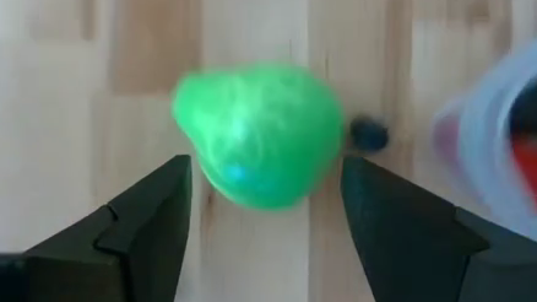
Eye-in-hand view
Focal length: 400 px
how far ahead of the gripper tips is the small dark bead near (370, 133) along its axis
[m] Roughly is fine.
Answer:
0.05 m
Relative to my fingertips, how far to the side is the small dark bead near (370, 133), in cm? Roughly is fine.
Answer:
right by 4 cm
